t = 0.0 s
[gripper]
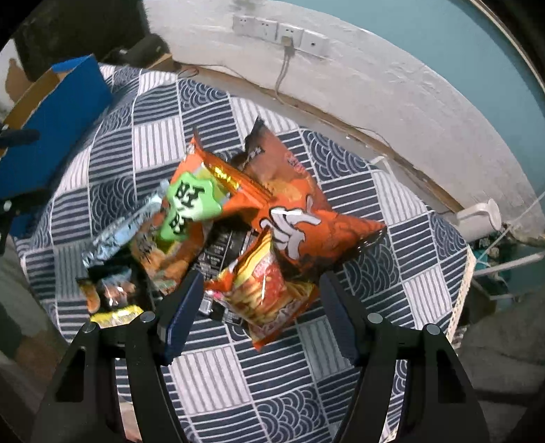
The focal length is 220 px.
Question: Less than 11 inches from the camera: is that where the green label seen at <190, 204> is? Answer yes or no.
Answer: yes

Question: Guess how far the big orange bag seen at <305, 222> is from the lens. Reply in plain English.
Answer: It's roughly 6.5 inches from the lens.

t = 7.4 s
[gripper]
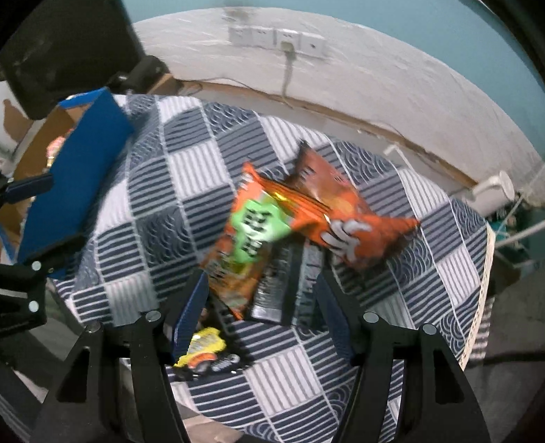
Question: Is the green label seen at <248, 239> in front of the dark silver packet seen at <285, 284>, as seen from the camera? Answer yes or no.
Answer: yes

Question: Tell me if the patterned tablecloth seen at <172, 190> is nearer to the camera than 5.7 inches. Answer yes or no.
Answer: no

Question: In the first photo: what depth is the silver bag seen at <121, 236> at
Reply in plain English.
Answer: It's roughly 7.4 inches from the lens.

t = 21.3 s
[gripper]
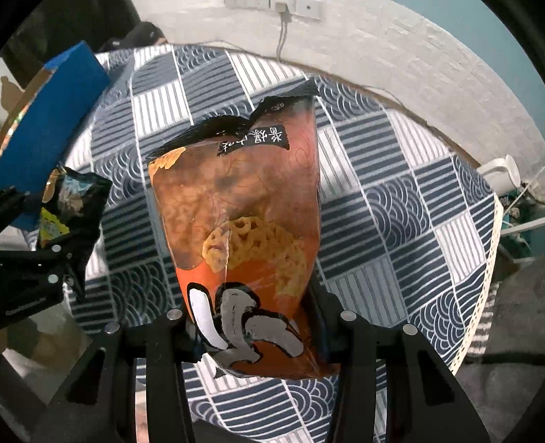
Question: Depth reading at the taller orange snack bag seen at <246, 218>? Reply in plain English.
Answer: Looks like 2.9 inches.

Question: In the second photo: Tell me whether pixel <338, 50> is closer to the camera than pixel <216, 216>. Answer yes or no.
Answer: no

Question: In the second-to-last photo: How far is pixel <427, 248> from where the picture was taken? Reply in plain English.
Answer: Somewhere near 9.9 inches.

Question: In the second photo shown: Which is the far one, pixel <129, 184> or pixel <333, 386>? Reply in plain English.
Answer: My answer is pixel <129, 184>.

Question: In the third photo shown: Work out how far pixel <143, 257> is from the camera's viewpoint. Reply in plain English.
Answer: It's about 7.6 inches away.

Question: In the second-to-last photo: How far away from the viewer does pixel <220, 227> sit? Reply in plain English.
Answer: It's about 10.5 inches away.

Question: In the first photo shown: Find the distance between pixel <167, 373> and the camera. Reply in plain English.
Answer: That's 6.5 inches.

